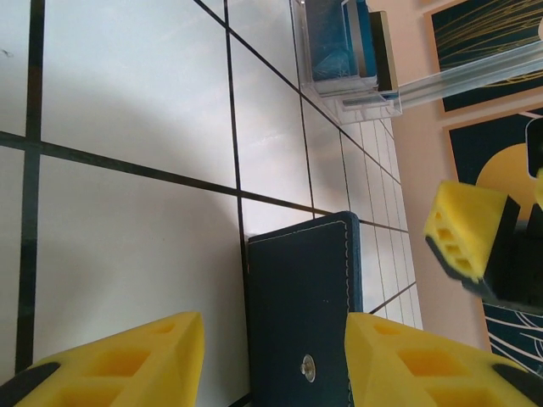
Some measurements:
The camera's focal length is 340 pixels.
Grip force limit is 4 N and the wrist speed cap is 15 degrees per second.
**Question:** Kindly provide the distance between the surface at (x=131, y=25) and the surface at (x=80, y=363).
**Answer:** Around 124 mm, point to point.

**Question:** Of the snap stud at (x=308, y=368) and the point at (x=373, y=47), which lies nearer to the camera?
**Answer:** The snap stud.

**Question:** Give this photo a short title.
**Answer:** Dark case between yellow gripper fingers

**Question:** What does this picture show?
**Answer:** Yellow gripper fingers are on either side of a dark stitched case with a round metal snap, on a white tiled surface with a clear plastic holder behind it.

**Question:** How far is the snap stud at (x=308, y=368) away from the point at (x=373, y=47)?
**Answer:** 289 mm

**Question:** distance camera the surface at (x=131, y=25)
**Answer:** That's 132 mm.

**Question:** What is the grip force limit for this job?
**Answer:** 4 N

